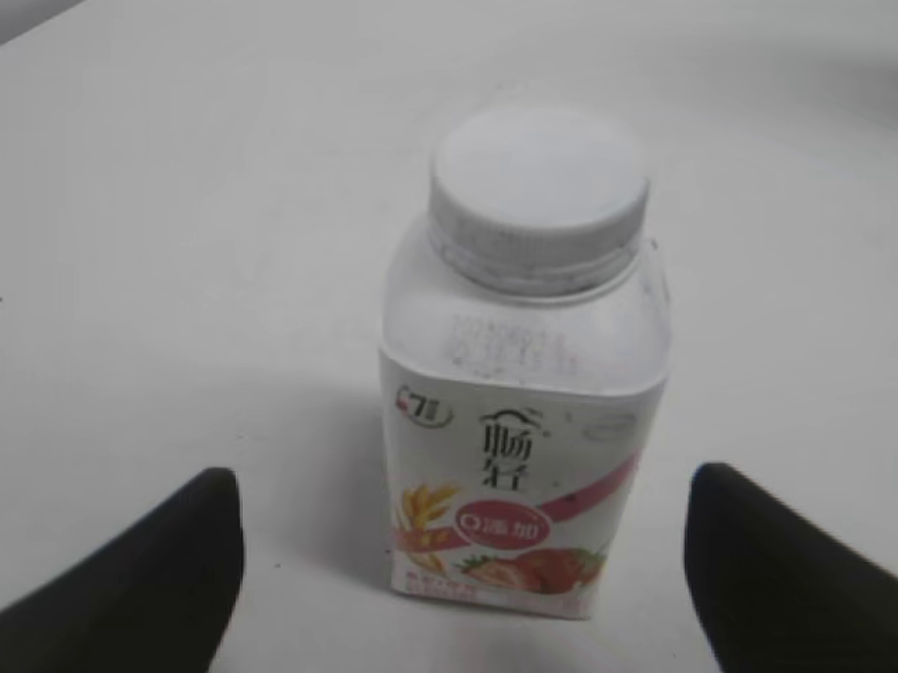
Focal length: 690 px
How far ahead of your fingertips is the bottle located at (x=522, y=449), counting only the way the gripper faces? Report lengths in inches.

0.4

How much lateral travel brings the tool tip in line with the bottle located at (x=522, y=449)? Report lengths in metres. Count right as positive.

0.011

